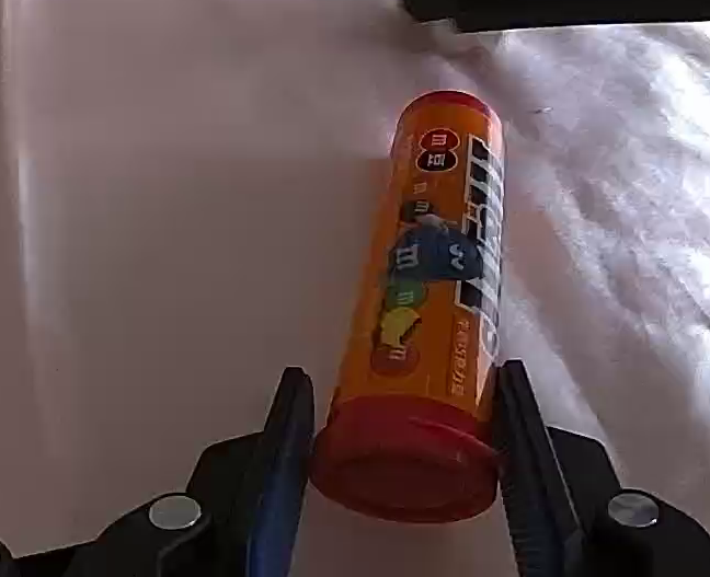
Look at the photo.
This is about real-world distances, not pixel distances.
distance from the point at <311, 435> to the point at <289, 192>?

Roughly 7.8 centimetres

camera to the point at <311, 435> distance pls

Roughly 10.8 centimetres

Next, the distance between the point at <412, 266> and the point at <629, 2>.

Roughly 6.0 centimetres

Is the point at <629, 2> or is the point at <289, 192> the farther one from the camera?

The point at <289, 192>

Where along the depth axis is the point at <412, 266>, counting from the camera?

Roughly 11.9 centimetres

Range to the point at <25, 378>?

Roughly 13.9 centimetres

